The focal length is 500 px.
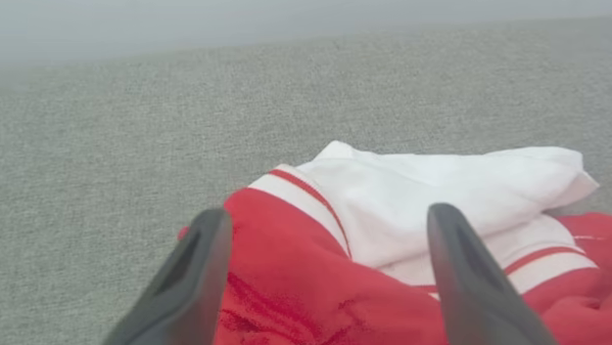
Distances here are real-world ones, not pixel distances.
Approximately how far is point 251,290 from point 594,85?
0.247 m

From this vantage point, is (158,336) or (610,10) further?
(610,10)

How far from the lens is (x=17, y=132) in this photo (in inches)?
10.95

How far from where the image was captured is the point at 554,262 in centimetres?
18.3

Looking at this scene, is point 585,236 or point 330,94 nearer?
point 585,236

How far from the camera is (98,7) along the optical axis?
0.500 m

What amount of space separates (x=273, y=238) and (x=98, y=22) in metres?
0.426

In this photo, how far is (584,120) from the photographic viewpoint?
0.264 metres

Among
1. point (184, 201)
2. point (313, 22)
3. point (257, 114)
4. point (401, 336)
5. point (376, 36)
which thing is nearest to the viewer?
point (401, 336)

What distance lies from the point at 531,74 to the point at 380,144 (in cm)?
12.2

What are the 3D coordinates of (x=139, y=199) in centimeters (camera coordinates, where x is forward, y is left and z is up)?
(23.5, 7.5, -1.2)

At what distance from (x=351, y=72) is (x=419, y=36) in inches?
2.74

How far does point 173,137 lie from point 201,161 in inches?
1.04

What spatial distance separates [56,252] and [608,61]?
335 mm

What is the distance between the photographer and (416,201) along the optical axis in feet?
0.639

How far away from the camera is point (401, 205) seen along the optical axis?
19.4 cm

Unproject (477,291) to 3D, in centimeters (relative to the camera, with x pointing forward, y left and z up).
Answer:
(7.8, -2.8, -1.9)

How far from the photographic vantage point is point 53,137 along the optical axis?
10.71 inches

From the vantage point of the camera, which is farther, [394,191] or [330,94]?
[330,94]

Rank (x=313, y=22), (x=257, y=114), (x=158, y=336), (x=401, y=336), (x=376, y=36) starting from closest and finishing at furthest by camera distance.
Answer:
(x=158, y=336)
(x=401, y=336)
(x=257, y=114)
(x=376, y=36)
(x=313, y=22)

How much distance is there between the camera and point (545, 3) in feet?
1.813

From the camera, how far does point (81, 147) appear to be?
0.264 meters

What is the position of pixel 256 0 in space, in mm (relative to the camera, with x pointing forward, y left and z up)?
(512, 48, 173)
